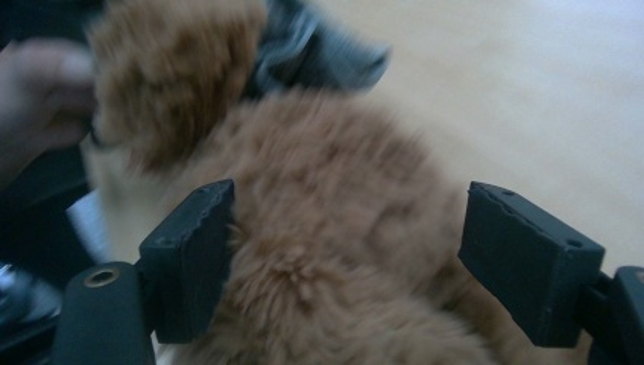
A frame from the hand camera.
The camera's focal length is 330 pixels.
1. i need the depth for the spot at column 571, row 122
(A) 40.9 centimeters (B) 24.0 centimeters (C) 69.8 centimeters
(B) 24.0 centimeters
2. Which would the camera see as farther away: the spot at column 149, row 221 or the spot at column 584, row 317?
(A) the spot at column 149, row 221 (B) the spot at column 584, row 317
(A) the spot at column 149, row 221
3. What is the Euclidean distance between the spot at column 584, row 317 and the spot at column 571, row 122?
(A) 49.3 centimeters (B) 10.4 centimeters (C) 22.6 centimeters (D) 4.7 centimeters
(C) 22.6 centimeters
